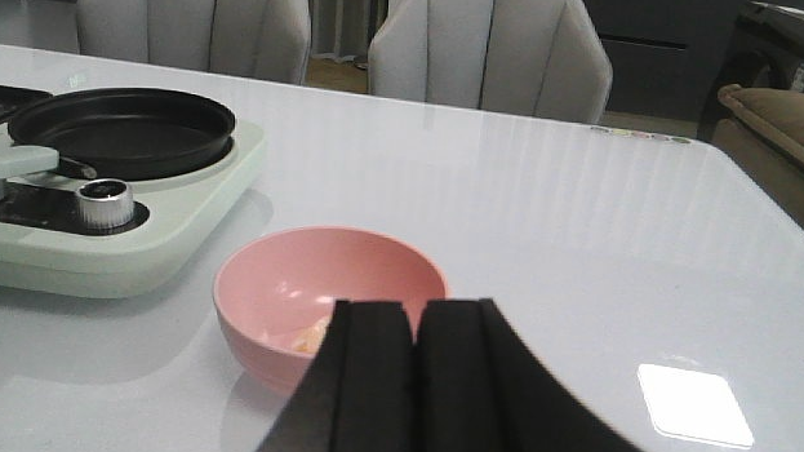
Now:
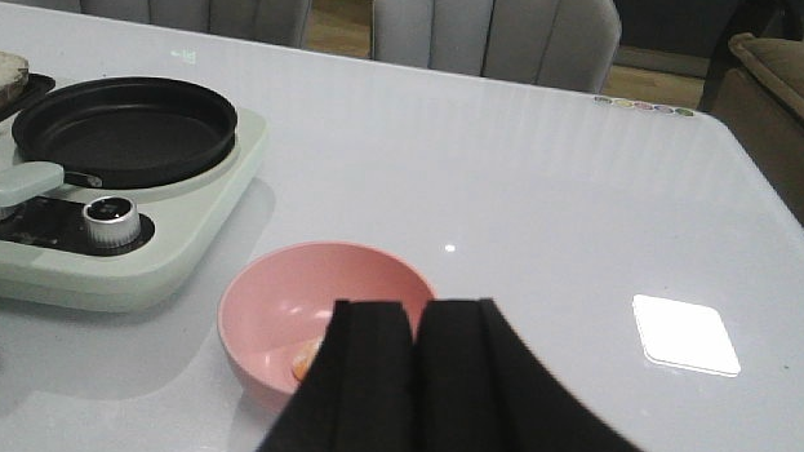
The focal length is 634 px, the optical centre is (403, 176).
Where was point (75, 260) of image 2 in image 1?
[65, 238]
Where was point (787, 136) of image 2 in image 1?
[784, 178]
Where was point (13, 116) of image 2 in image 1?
[10, 118]
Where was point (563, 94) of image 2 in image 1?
[559, 125]
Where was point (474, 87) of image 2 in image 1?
[472, 119]
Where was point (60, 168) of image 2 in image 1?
[54, 151]
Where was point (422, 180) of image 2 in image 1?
[422, 193]
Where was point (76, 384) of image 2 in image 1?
[60, 370]
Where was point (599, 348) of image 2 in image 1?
[614, 341]
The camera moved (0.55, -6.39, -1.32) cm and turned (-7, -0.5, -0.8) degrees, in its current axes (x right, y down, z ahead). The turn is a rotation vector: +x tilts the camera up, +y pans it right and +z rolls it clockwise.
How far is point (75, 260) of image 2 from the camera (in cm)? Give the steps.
Match in image 1: (65, 238)
Lens distortion: small
Without the rotation = (65, 238) rotated by (7, 0.5, 0.8) degrees = (73, 156)
Shift in y = 156 - 260 = -104 px
Pixels from centre = 156 - 176 = -20 px
Depth = (focal length * move down - pixels from centre * move ahead) / shift = (634 * (-6.39) - (-20) * (-1.32)) / (-104) = (-4051.26 - 26.4) / (-104) = -4077.66 / (-104) = 39.2 cm
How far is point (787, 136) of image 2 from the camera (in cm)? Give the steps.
Match in image 1: (784, 178)
Lens distortion: small
Without the rotation = (784, 178) rotated by (7, 0.5, 0.8) degrees = (795, 105)
Shift in y = 105 - 136 = -31 px
Pixels from centre = 105 - 176 = -71 px
Depth = (focal length * move down - pixels from centre * move ahead) / shift = (634 * (-6.39) - (-71) * (-1.32)) / (-31) = (-4051.26 - 93.72) / (-31) = -4144.98 / (-31) = 133.7 cm
